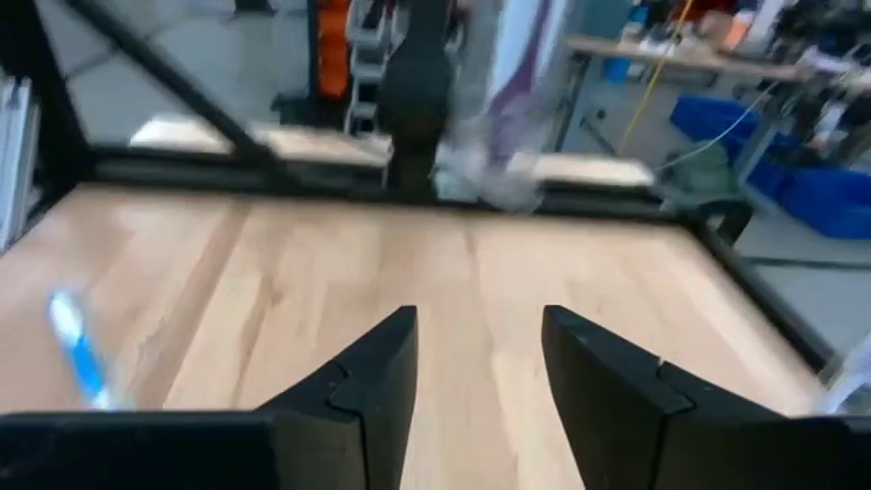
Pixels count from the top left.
Operator: The toothbrush at pixel (68, 320) right of the gripper?
Robot: No.
Operator: Is the toothbrush at pixel (68, 320) still farther away than 10 cm along the line the tool tip is pointing?
Robot: Yes.
